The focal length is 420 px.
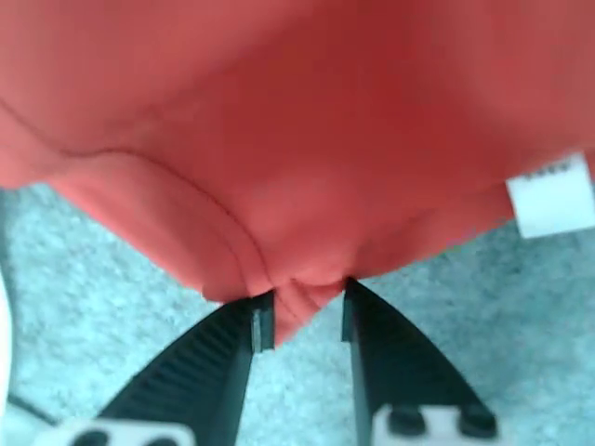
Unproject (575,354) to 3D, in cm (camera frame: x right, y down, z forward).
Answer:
(10.6, 4.9, 15.9)

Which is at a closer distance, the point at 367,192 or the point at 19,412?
the point at 367,192

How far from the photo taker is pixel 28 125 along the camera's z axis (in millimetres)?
91

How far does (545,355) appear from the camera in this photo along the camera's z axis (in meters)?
0.157

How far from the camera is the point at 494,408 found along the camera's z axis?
17.3 cm

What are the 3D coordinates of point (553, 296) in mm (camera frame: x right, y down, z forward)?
(86, 24, 141)

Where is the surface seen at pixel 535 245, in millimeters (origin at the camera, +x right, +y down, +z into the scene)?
(73, 7, 129)

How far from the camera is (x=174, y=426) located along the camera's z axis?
8.0cm

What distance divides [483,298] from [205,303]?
0.090 metres

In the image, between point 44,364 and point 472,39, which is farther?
point 44,364

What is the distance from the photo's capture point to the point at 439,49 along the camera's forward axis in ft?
0.292

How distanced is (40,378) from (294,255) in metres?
0.099

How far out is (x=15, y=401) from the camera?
0.146m

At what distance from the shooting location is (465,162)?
10.2cm

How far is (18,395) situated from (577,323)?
0.197 meters

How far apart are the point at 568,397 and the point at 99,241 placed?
0.620 feet

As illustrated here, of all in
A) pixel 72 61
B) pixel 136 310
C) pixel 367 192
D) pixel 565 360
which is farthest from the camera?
pixel 565 360

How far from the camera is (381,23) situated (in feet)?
0.284

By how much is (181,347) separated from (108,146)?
0.164 feet

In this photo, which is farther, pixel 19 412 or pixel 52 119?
pixel 19 412

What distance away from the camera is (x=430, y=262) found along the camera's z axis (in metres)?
0.129

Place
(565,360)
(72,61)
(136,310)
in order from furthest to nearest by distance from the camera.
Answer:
(565,360)
(136,310)
(72,61)

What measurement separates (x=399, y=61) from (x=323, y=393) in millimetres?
120
